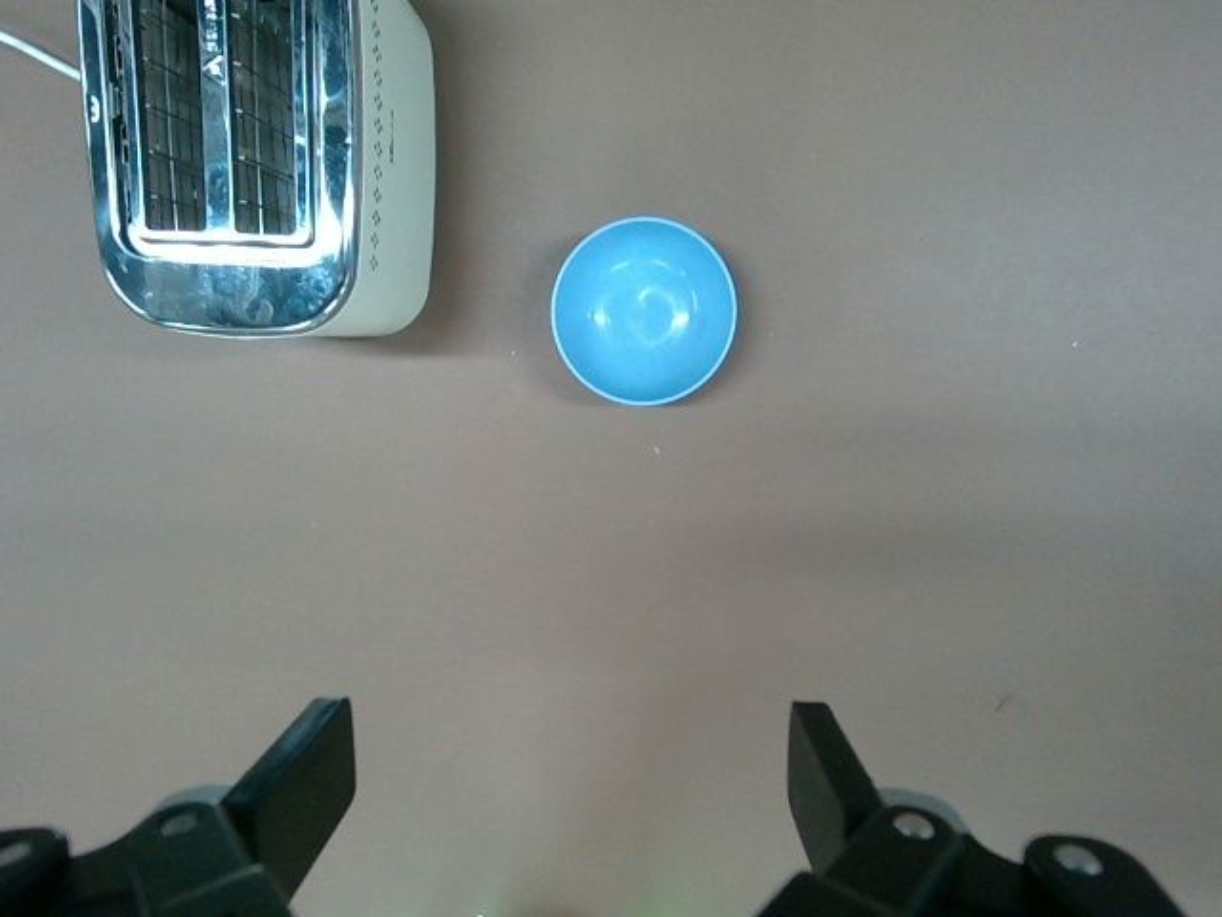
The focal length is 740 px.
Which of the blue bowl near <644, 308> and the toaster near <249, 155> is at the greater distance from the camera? The blue bowl
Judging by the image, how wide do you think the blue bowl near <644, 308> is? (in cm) About 14.0 cm
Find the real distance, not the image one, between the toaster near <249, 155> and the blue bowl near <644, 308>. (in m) About 0.285 m
